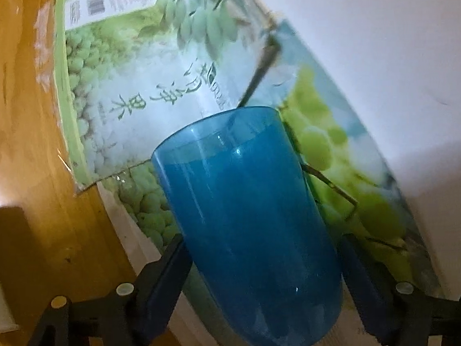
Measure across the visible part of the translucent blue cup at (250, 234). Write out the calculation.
Physical span ≈ 5.7 cm
Edge pixels: (193, 259), (316, 207)
Apparent span = sqrt((316 - 193)^2 + (259 - 207)^2) = 134 px
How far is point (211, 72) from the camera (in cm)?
16.1
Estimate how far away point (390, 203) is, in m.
0.092
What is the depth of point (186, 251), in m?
0.104
